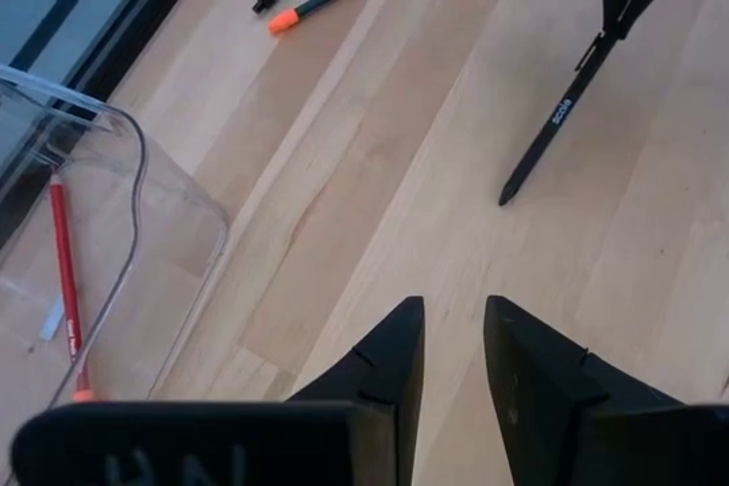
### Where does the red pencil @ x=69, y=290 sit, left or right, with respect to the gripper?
Left.

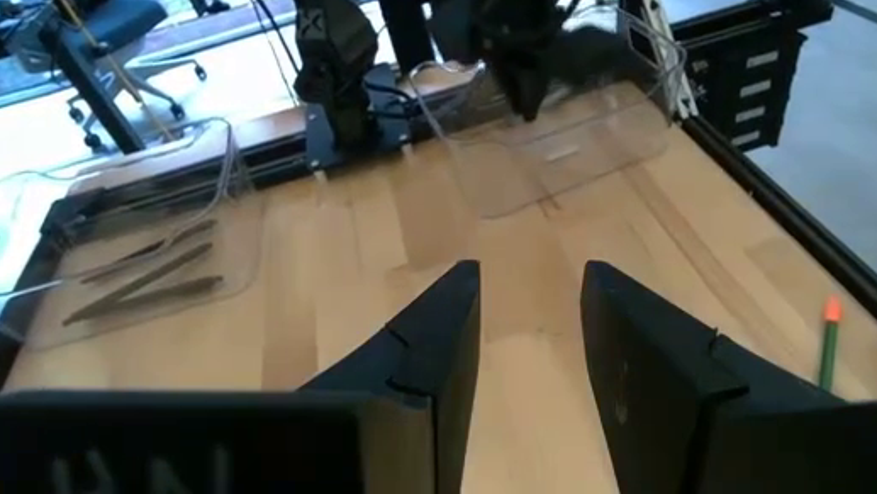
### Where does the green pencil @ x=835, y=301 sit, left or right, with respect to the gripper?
Right.

